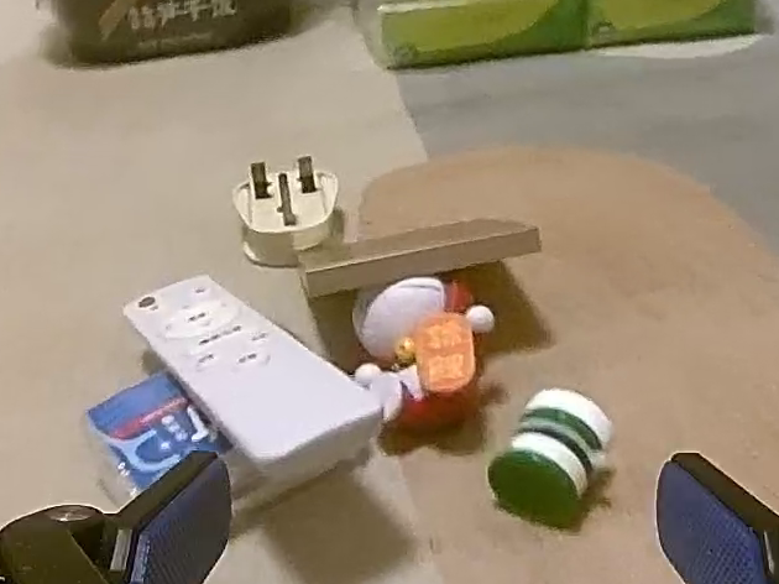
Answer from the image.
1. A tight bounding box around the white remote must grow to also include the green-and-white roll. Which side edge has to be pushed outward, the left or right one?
right
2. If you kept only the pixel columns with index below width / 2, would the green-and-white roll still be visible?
no
